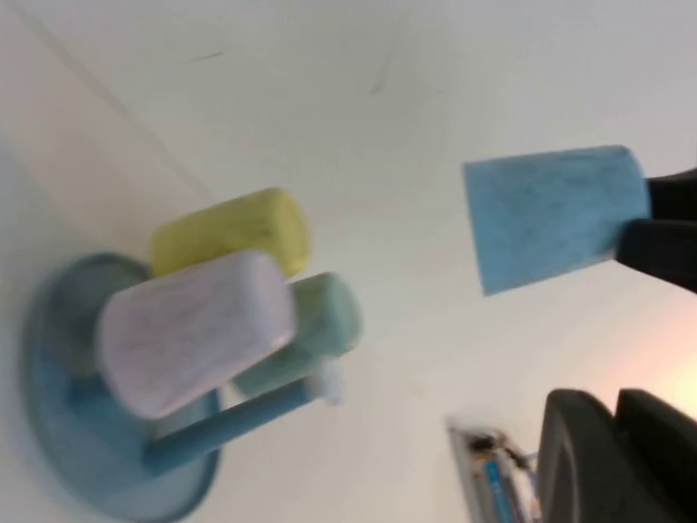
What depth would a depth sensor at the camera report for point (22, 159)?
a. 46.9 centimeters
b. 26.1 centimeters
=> a. 46.9 centimeters
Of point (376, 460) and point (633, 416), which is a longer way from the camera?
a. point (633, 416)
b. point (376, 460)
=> b. point (376, 460)
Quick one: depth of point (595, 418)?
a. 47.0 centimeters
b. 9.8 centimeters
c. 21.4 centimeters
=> b. 9.8 centimeters
